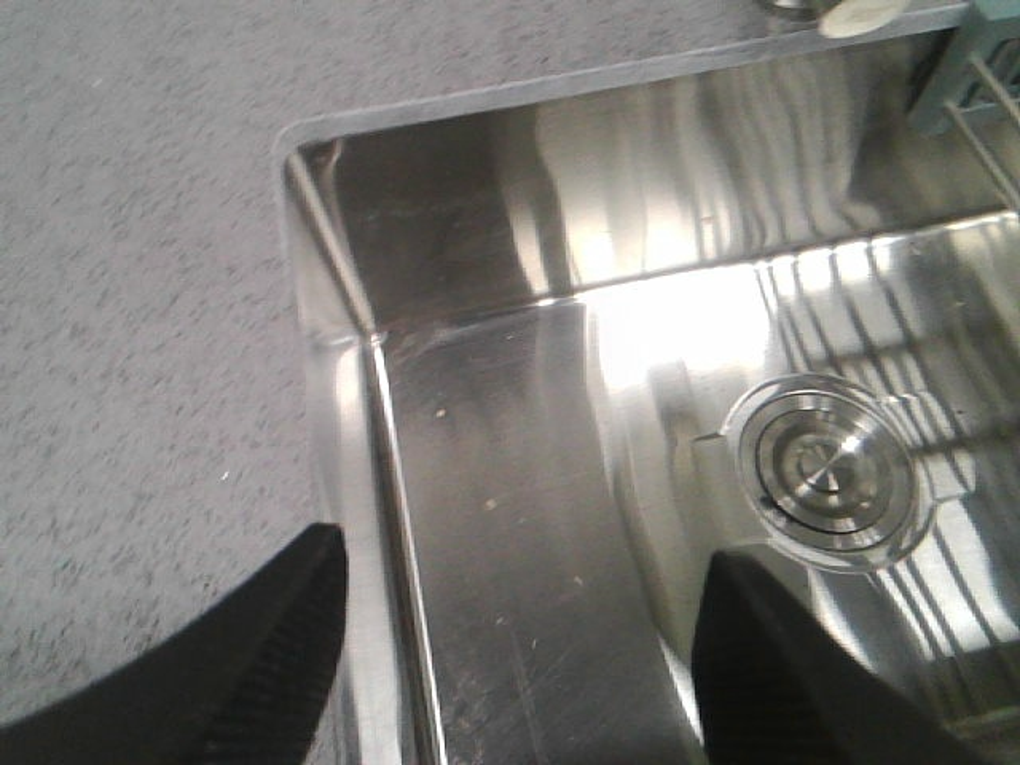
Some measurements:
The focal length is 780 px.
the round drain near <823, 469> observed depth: 54.0 cm.
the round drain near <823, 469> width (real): 11.5 cm.
